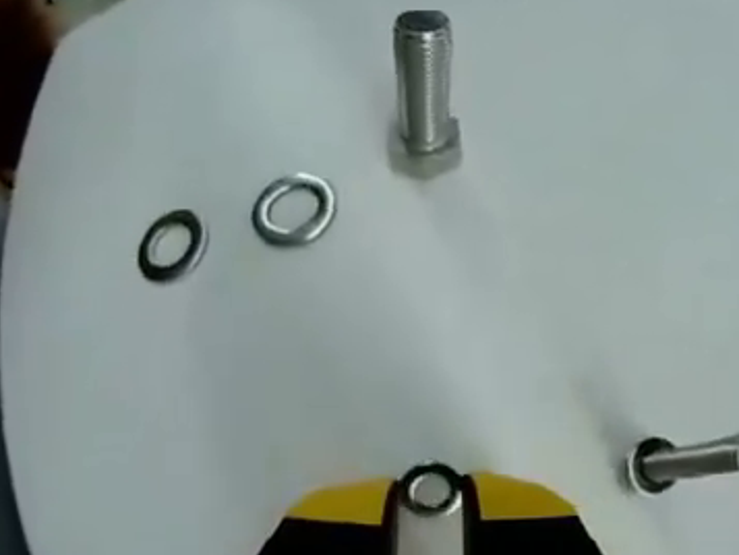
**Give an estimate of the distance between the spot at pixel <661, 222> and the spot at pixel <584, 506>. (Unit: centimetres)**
~11.9 cm.

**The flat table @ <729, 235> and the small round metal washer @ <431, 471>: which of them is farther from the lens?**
The flat table.

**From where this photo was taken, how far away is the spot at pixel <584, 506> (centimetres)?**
~11.5 cm.

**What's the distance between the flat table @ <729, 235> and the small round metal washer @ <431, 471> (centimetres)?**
~16.3 cm.

